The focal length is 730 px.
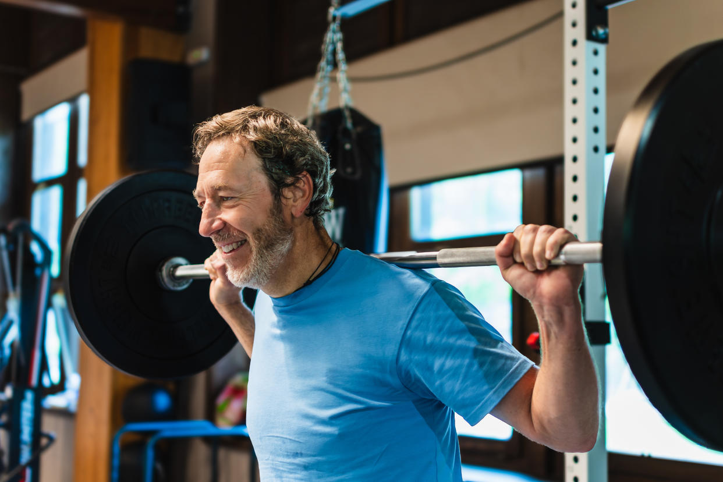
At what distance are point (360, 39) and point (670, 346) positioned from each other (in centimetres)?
336

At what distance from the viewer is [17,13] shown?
6969mm

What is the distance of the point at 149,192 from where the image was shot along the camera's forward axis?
72.7 inches

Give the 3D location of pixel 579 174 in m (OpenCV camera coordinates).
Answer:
(0.50, -0.15, 1.67)

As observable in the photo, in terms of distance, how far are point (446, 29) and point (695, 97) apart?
2.64 metres

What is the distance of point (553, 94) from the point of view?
292cm

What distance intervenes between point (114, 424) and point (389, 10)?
2938mm

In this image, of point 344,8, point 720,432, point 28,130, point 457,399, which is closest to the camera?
point 720,432

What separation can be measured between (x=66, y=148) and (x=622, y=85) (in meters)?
5.07

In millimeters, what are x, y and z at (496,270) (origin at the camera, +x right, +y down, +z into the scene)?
(605, 132, 3252)

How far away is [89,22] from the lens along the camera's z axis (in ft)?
15.2

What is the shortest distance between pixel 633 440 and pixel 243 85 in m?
3.10

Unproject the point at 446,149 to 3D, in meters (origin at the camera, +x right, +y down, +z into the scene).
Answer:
(0.39, -0.42, 3.36)

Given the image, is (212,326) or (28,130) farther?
(28,130)

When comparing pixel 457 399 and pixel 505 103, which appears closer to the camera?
pixel 457 399

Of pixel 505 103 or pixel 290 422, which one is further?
pixel 505 103

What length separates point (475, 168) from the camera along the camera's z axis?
3.21m

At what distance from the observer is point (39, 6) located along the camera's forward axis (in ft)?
13.5

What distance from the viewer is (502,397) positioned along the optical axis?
1086 millimetres

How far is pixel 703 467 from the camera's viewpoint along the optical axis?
2482 mm

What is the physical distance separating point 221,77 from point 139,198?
289 centimetres

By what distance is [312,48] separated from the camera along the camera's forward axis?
427cm

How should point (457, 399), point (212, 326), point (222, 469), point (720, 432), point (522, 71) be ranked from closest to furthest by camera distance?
1. point (720, 432)
2. point (457, 399)
3. point (212, 326)
4. point (522, 71)
5. point (222, 469)
